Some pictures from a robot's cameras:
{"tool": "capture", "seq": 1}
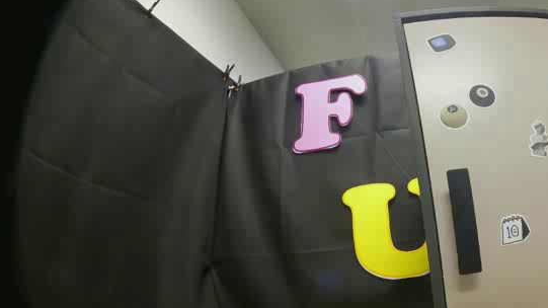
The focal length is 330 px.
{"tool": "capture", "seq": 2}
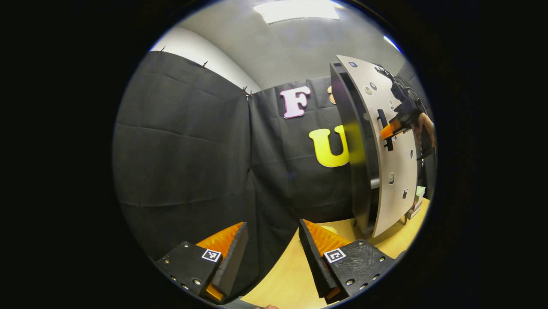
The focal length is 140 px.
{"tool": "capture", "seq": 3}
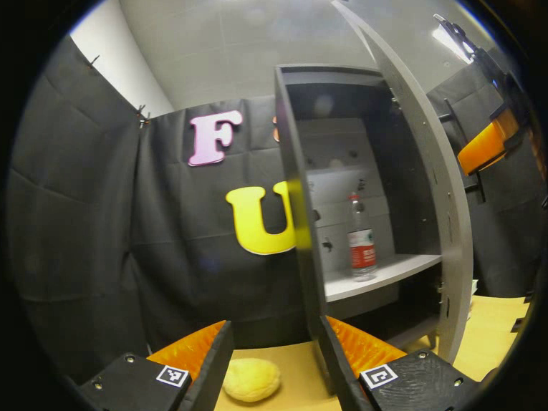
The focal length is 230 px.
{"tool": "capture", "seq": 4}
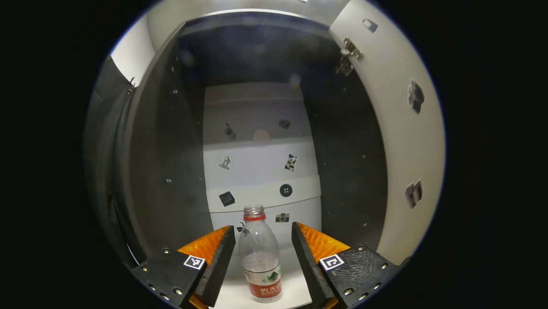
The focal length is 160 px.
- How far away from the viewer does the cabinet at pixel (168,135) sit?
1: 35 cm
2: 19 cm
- 2
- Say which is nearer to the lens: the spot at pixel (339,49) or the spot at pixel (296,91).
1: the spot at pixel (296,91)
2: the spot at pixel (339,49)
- 2
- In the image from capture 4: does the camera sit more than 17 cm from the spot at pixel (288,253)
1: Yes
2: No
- 1
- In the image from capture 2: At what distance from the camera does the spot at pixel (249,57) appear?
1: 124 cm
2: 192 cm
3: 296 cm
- 2
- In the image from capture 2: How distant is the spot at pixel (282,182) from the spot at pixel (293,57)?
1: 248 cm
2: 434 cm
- 1
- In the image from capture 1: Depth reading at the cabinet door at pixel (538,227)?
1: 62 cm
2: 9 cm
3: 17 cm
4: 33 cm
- 4
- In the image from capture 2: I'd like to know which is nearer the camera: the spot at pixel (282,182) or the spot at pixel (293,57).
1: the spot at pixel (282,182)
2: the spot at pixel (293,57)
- 1
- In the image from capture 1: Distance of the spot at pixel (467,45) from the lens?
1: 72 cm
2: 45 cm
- 2
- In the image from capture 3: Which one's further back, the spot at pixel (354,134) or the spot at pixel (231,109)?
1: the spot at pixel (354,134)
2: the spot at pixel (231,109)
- 2
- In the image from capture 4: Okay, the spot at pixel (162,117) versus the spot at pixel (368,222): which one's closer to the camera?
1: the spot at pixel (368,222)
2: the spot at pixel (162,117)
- 2
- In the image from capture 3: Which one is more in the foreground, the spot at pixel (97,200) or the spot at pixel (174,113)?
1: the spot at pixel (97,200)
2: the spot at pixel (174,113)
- 1
